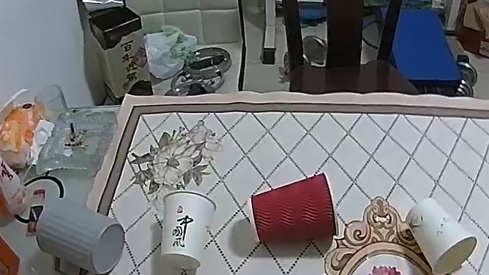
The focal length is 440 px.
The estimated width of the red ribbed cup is 10.4 cm.
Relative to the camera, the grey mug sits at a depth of 54.0 cm.
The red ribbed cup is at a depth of 55.2 cm.
